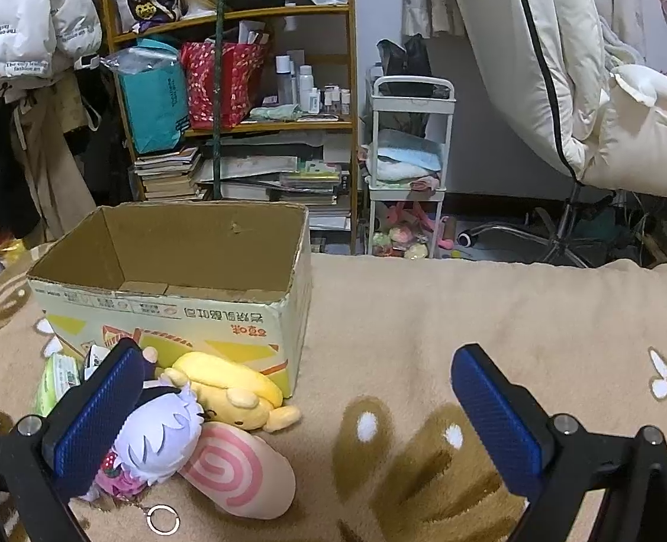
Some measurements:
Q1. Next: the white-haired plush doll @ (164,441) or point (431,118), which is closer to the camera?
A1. white-haired plush doll @ (164,441)

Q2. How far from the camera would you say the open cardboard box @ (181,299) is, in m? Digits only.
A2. 0.233

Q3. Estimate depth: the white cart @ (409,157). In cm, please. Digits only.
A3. 89.8

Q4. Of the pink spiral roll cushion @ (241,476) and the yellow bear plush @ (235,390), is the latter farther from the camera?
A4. yes

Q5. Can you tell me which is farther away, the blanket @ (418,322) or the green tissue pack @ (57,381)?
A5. blanket

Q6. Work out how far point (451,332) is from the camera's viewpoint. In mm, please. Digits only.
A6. 365

